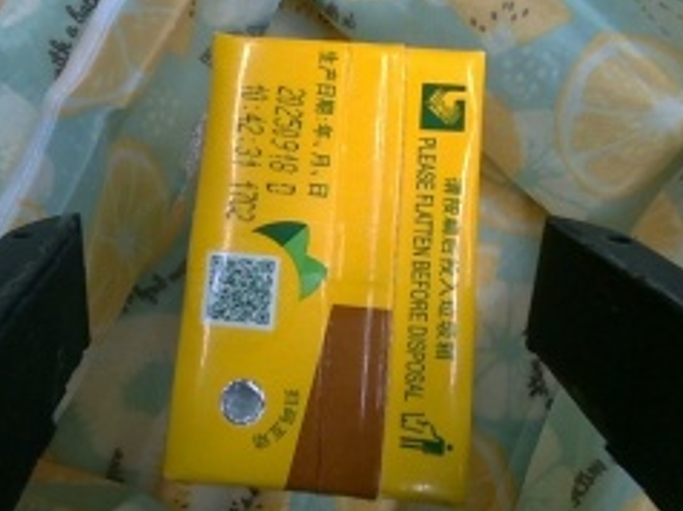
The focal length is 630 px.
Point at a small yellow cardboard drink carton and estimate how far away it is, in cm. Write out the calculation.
Position in the image: (319, 394)
Edges: (314, 489), (349, 43)
Size in the image = sqrt((349 - 314)^2 + (489 - 43)^2) = 447 px
Real size ≈ 6.2 cm
Depth = focal length * real size / size in the image = 630 * 6.2 / 447 = 8.7 cm
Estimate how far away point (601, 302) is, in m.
0.082
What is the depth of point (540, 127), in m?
0.155
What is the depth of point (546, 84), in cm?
15.0
